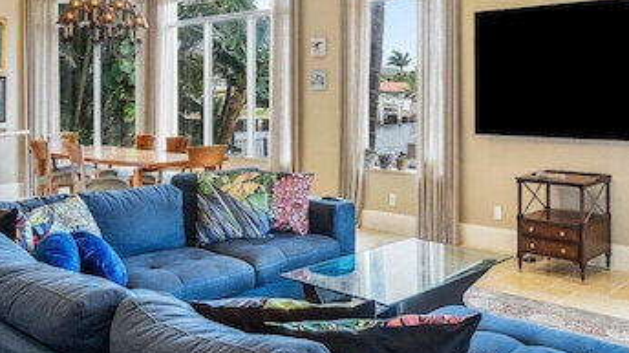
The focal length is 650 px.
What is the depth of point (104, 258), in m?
2.826
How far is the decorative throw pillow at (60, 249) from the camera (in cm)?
261.9
